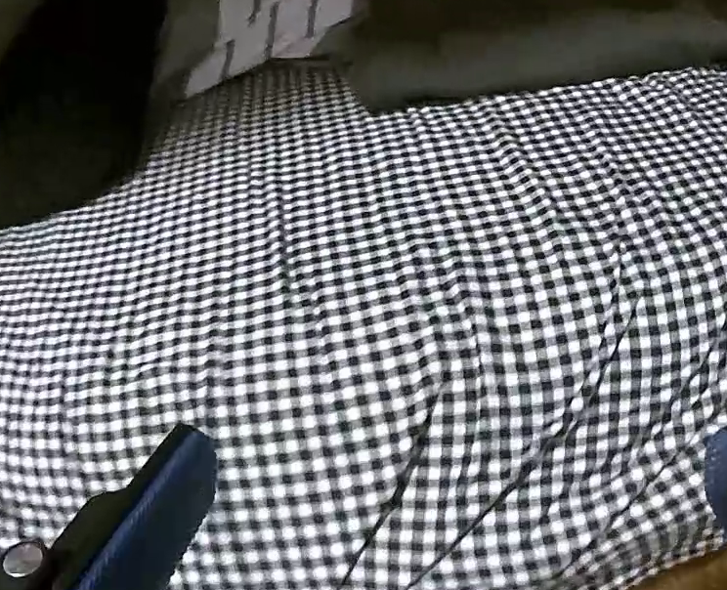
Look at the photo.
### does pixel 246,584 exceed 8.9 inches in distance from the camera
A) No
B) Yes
B) Yes

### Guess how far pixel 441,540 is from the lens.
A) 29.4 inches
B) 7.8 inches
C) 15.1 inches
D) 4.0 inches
C) 15.1 inches

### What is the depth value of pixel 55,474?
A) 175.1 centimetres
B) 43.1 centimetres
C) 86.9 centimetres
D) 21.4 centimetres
B) 43.1 centimetres

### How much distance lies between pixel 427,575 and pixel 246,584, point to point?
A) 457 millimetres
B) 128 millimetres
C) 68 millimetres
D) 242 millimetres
B) 128 millimetres

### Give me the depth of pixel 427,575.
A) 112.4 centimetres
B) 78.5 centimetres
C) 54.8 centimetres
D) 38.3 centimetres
D) 38.3 centimetres

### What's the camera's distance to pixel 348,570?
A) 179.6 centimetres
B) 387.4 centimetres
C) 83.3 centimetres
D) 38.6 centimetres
D) 38.6 centimetres

